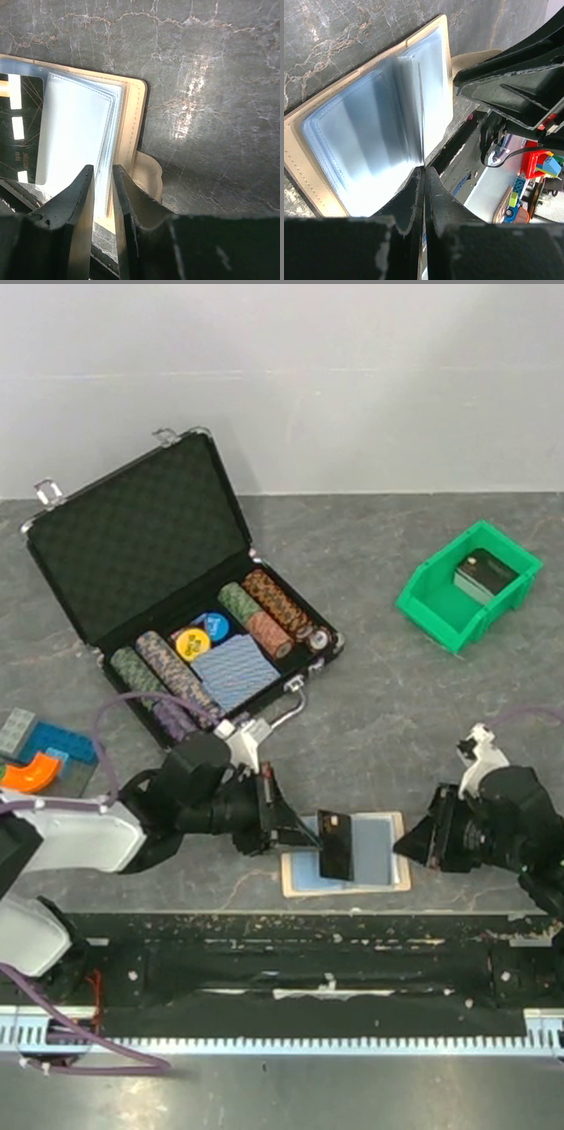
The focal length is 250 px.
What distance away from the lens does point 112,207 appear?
0.169 m

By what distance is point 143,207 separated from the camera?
0.084 m

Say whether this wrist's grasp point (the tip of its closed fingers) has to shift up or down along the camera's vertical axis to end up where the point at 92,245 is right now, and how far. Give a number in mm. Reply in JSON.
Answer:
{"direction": "down", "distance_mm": 64}

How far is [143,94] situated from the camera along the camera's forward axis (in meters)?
0.140

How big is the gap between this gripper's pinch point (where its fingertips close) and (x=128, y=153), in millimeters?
17

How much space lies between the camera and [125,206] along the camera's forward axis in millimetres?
85

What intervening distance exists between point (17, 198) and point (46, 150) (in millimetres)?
111

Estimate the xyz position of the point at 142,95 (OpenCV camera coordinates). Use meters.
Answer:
(0.001, -0.024, 0.141)

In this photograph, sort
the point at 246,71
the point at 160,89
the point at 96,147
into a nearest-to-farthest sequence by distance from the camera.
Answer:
the point at 246,71 < the point at 160,89 < the point at 96,147

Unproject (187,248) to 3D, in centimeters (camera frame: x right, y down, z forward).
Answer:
(0.6, 1.3, 3.2)

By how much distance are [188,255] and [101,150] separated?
133 millimetres

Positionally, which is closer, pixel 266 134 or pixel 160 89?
pixel 266 134

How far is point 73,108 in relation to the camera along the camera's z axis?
166 mm

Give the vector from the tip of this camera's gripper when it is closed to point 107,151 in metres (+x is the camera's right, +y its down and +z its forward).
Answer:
(0.001, -0.010, 0.010)

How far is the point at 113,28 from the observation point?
146 mm

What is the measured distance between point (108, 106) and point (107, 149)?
1.07 inches

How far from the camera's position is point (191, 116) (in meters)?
0.131

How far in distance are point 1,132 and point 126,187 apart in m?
0.115

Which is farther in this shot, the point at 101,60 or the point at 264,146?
the point at 101,60

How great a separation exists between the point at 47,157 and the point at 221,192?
4.93 inches

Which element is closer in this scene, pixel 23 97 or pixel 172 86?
pixel 172 86

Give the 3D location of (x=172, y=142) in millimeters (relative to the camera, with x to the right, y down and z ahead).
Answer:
(17, 1, 139)

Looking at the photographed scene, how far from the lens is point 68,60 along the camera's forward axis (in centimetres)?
17.0

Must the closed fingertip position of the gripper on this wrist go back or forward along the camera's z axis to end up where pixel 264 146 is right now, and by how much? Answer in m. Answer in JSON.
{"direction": "back", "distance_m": 0.031}

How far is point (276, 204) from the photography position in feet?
0.388

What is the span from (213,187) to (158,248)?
0.319 ft

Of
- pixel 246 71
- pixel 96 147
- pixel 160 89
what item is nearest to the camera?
pixel 246 71
